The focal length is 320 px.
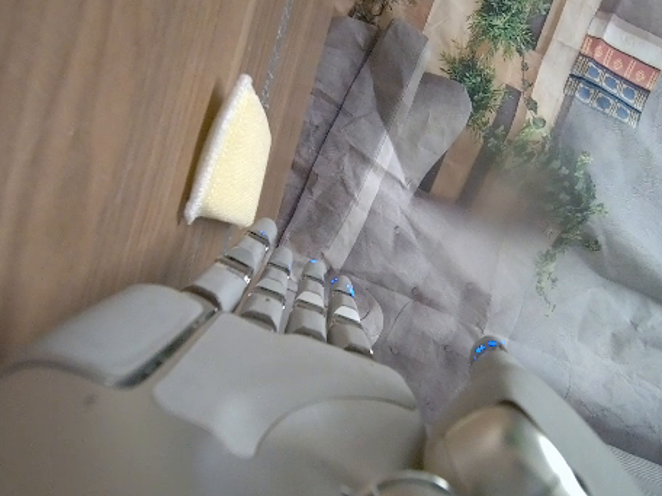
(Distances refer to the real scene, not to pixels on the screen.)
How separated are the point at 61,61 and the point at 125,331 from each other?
0.238ft

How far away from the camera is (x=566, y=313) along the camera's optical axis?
22.48 inches

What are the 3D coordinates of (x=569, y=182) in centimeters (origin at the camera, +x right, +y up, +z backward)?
(39.4, 10.0, -53.2)

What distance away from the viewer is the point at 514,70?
0.531m

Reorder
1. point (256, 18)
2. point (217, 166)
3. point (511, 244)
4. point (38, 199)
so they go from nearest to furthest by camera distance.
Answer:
point (38, 199)
point (217, 166)
point (256, 18)
point (511, 244)

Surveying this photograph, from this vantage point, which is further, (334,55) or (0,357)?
(334,55)

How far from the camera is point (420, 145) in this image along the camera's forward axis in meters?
0.555

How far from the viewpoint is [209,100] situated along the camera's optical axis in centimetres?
18.2

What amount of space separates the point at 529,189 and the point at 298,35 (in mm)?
432

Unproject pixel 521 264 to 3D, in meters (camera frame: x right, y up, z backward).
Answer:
(0.343, -0.028, -0.577)

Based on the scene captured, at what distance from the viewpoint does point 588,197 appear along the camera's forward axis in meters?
0.533

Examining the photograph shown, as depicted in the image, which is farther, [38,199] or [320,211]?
[320,211]

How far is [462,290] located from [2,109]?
57.6 cm

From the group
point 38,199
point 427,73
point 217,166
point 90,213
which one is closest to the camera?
point 38,199

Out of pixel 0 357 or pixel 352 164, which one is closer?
pixel 0 357

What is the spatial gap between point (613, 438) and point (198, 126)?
2.548ft

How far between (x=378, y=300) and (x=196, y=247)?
378 millimetres

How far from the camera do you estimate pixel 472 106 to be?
0.526 metres

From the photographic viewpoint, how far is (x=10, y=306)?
9.3cm

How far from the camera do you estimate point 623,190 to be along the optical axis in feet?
1.796

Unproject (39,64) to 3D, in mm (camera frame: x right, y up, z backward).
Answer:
(-72, 42, -83)

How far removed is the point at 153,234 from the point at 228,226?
4.48 inches

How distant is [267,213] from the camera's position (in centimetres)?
44.1
